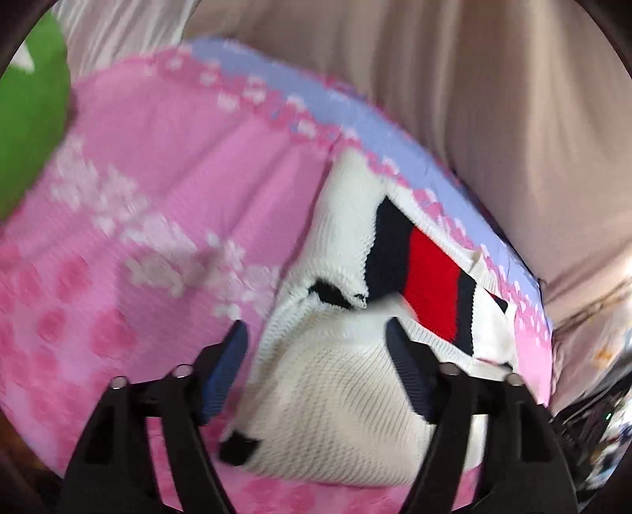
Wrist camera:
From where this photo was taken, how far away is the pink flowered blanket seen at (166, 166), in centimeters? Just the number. 20.4
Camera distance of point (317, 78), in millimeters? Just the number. 490
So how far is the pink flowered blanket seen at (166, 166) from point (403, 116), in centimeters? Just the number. 54.7
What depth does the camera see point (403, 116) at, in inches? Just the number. 19.9
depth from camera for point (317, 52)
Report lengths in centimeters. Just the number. 42.2
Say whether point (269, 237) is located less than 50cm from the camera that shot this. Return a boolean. True
